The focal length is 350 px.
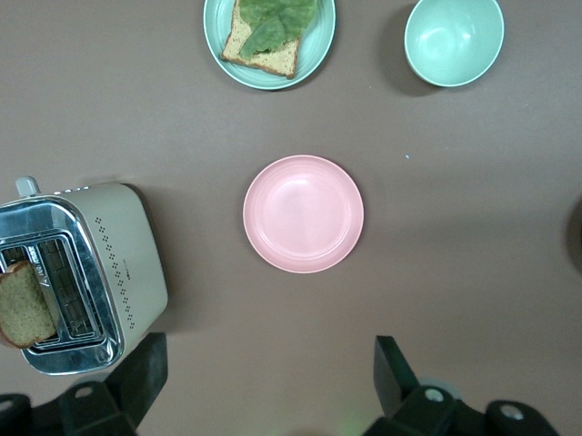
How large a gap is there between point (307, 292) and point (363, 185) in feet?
0.695

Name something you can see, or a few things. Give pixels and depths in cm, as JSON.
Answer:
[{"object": "pale pink plate", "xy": [303, 213], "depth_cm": 60.2}]

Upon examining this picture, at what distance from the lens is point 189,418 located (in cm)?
70.1

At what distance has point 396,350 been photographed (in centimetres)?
13.4

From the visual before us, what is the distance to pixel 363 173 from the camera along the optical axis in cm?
58.4

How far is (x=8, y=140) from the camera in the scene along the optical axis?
1.981 feet

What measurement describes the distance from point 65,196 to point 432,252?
56.6 centimetres

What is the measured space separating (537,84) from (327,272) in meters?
0.446

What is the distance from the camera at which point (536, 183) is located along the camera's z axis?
1.870ft

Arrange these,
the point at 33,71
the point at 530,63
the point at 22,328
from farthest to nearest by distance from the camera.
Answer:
the point at 33,71 → the point at 530,63 → the point at 22,328

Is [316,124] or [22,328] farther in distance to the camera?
[316,124]

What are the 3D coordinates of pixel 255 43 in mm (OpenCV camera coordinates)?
(-56, -263, 515)

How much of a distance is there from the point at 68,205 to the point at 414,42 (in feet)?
1.735

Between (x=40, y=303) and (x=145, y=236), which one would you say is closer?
(x=40, y=303)

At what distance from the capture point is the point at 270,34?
51.0 centimetres

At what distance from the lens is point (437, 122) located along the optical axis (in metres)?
0.560

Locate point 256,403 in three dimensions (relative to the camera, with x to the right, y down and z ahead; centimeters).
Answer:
(-7.2, 35.6, 68.5)

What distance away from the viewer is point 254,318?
0.649 metres
